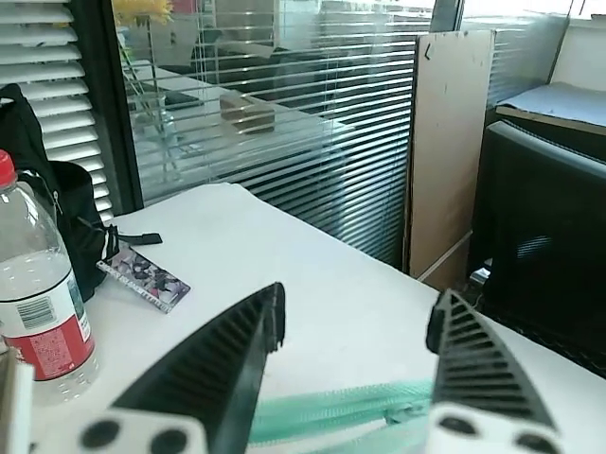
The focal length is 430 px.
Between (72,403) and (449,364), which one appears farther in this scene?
(72,403)

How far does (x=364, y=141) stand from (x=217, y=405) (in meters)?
1.042

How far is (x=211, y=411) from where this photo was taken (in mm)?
82

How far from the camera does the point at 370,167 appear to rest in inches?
45.03

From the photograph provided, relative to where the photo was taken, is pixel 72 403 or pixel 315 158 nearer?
pixel 72 403

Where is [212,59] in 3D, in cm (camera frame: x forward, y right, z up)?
(71.1, -16.5, 28.0)

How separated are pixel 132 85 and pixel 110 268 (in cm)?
30.0

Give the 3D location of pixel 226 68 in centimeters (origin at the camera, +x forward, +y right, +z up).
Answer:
(73.6, -14.6, 27.3)

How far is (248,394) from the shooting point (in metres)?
0.101

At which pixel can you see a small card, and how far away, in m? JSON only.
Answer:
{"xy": [147, 274], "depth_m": 0.490}

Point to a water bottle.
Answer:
(38, 303)

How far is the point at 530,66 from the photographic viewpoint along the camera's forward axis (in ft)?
4.995

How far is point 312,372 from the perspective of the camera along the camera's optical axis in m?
0.422

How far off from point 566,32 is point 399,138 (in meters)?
1.007

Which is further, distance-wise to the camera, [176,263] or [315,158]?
[315,158]

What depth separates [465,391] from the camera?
0.282 ft

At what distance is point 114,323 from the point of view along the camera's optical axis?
464 millimetres

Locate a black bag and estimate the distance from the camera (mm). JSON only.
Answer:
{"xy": [57, 209], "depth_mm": 401}

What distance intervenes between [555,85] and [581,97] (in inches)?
7.36

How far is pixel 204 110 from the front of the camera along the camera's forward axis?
735mm
